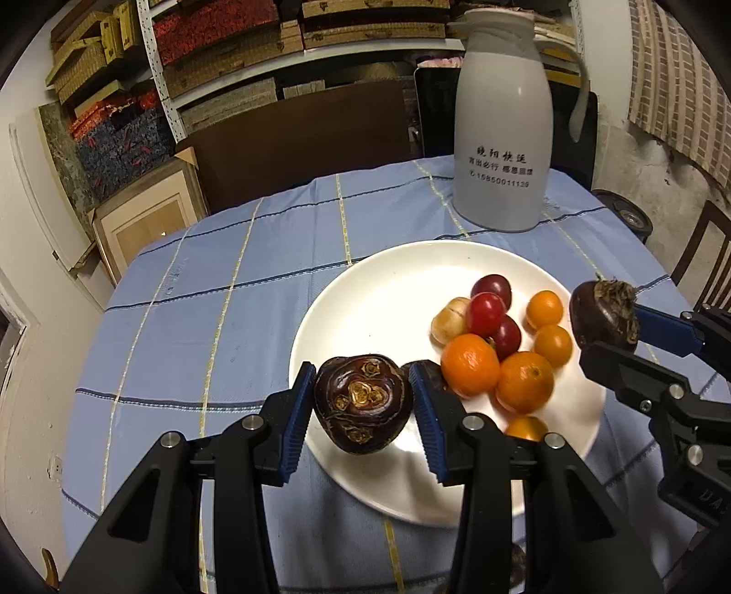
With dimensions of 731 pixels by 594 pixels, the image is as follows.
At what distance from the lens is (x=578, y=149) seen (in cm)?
94.9

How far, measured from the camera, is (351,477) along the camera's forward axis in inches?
5.82

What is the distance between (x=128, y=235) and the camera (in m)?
0.889

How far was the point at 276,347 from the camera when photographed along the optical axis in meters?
0.265

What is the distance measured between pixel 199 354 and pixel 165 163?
3.212 feet

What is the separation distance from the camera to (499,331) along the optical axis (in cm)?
19.1

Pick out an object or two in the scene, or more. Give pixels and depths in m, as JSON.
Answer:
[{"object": "chestnut", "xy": [361, 405], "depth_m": 0.100}]

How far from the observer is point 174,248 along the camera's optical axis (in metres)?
0.445

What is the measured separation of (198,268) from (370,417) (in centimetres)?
39.7

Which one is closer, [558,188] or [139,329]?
[139,329]

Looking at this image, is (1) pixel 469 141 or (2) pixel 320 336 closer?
(2) pixel 320 336

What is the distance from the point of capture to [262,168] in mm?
940

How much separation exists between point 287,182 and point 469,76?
88.8 centimetres

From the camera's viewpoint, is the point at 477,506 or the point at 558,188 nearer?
the point at 477,506

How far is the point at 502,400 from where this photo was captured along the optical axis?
16.9 cm

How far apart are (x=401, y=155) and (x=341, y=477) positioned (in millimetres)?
1106

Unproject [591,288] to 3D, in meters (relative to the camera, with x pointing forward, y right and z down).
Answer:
(0.094, 0.101, -0.005)

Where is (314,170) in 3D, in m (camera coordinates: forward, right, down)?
(0.985, -0.182, -0.496)
